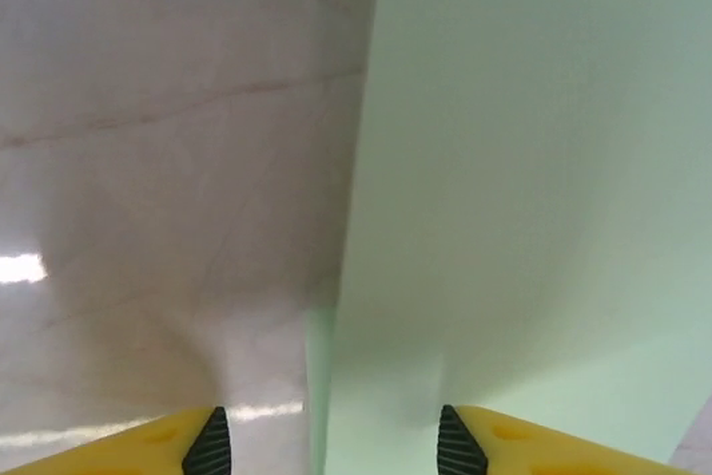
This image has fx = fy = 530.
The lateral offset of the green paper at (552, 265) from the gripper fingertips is 0.041 metres to the right.
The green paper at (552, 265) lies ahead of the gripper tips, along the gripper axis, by 0.019 metres.
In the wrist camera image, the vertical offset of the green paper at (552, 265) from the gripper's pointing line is 0.024 metres up.
